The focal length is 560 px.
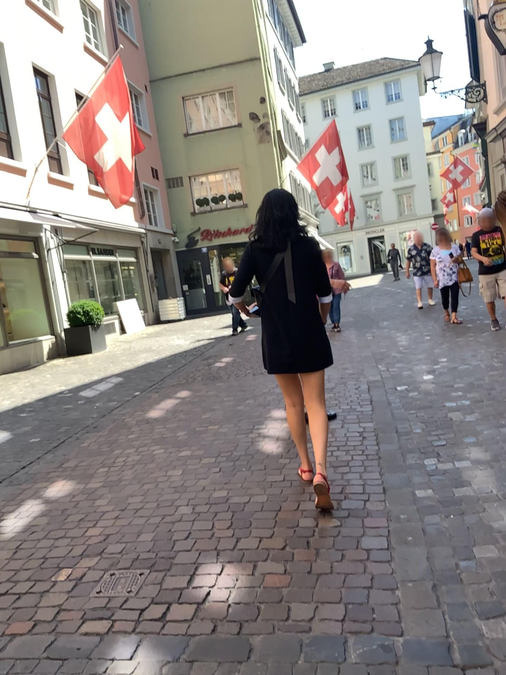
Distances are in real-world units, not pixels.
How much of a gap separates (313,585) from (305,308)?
1.38 metres

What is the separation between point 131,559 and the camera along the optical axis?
8.84 ft

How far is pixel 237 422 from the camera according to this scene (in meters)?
4.99

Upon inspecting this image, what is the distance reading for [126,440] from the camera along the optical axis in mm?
4820

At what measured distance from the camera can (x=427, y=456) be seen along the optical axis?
3584mm

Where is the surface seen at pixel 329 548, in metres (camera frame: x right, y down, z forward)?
(0.34, 0.97, 2.58)

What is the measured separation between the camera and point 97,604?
234 cm

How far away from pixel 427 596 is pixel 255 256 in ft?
6.07

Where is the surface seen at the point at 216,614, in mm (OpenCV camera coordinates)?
(-146, 1072, 2170)

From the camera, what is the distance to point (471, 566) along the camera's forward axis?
2299 millimetres

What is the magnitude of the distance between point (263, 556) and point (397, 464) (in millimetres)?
1313

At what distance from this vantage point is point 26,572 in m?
2.70

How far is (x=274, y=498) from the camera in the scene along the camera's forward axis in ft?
10.5

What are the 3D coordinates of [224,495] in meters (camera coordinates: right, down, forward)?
(-0.18, 0.94, 3.32)

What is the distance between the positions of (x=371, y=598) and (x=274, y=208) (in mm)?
1913

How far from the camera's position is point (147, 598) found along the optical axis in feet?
7.66
